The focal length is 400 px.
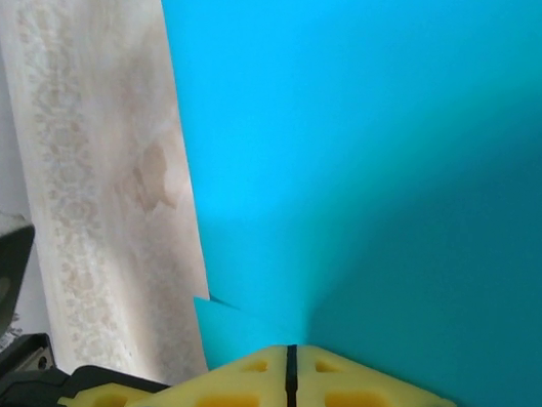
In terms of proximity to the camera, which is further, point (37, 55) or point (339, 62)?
point (37, 55)

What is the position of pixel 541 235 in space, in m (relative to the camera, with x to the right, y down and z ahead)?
(0.036, 0.004, 0.052)

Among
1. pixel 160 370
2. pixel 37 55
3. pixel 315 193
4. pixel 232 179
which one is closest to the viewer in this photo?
pixel 315 193

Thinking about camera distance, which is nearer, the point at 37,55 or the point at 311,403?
the point at 311,403

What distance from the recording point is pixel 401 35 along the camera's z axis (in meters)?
0.064

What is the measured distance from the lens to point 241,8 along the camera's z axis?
0.099 meters

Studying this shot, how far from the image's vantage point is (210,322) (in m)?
0.143

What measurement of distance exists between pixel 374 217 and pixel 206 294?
0.278 ft

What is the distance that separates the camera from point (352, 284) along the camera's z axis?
3.22 inches

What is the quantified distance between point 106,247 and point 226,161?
169 millimetres

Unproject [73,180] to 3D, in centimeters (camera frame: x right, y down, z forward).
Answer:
(-14.6, -1.7, 30.6)

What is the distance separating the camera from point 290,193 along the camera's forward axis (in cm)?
9.4

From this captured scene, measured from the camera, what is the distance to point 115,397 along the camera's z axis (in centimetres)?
13.9

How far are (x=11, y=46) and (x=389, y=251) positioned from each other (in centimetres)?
54.7

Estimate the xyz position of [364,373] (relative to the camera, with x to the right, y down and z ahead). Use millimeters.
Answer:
(17, 32, 73)

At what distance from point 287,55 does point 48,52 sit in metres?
0.292

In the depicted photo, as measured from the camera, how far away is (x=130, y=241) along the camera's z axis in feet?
0.680

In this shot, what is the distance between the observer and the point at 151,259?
18.6cm

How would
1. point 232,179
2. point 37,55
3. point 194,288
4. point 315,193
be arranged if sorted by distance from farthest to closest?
1. point 37,55
2. point 194,288
3. point 232,179
4. point 315,193

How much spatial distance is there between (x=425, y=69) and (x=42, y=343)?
18.4 centimetres

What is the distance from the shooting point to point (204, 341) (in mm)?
150

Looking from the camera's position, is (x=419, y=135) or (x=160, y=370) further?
(x=160, y=370)
